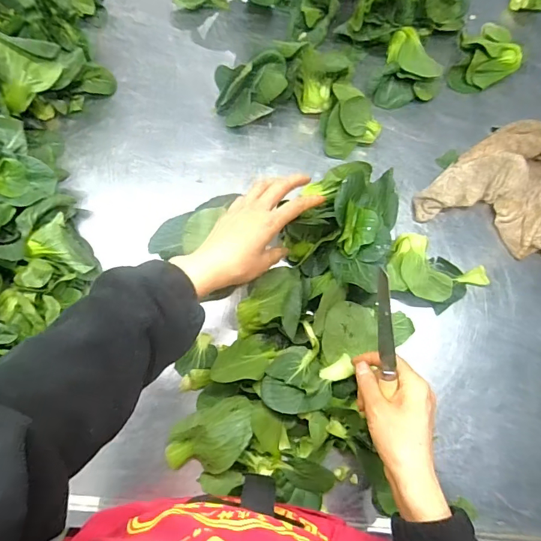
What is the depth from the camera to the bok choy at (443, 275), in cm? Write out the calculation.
Edge pixels: (396, 239), (488, 285)
Real size across the view ≈ 14.3 cm
Size in pixels = √((488 − 396)² + (285 − 239)²) = 103 px
Focal length ≈ 420 px
Distance from the camera = focal length × real size ÷ size in pixels = 420 × 14.3 ÷ 103 = 58.3 cm
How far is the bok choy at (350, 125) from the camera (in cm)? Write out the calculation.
Edge pixels: (343, 82), (343, 159)
Real size across the view ≈ 11.5 cm
Size in pixels = 159 − 82 = 77 px
Distance from the camera = focal length × real size ÷ size in pixels = 420 × 11.5 ÷ 77 = 62.7 cm
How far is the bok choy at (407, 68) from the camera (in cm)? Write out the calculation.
Edge pixels: (403, 26), (402, 106)
Real size across the view ≈ 12.6 cm
Size in pixels = √((403 − 402)² + (106 − 26)²) = 80 px
Distance from the camera = focal length × real size ÷ size in pixels = 420 × 12.6 ÷ 80 = 66.2 cm
